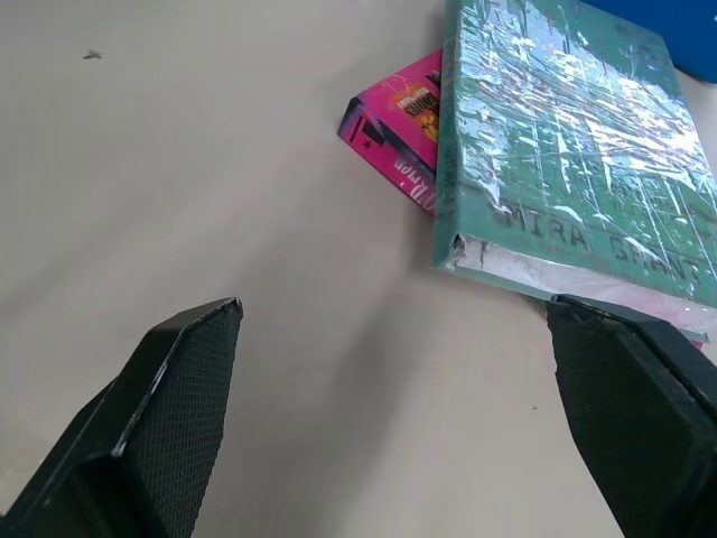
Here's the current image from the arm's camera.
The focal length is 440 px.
[request] Depth reading at the spot at pixel <617, 421>? Tell me briefly.
[reply] Somewhere near 7.1 centimetres.
[request] Depth estimate for the teal book near <571, 147>, please. Answer in a sentence.
[reply] The camera is 20.8 centimetres from the teal book near <571, 147>.
[request] Tell me the distance between the camera and the spot at pixel <594, 392>. Tell me briefly.
[reply] Around 7.8 centimetres.
[request] Compare the depth of the spot at pixel <569, 117> and the spot at pixel <407, 399>; which is closer to the camera? Answer in a sentence.
[reply] The spot at pixel <407, 399> is nearer the lens.
[request] How far does the spot at pixel <710, 216> lie from the point of view of this shot? Answer in a sentence.
[reply] Its depth is about 21.7 centimetres.
[request] From the camera's point of view, which is nearer: the spot at pixel <370, 165> or the spot at pixel <499, 271>? Tell me briefly.
[reply] Going with the spot at pixel <499, 271>.
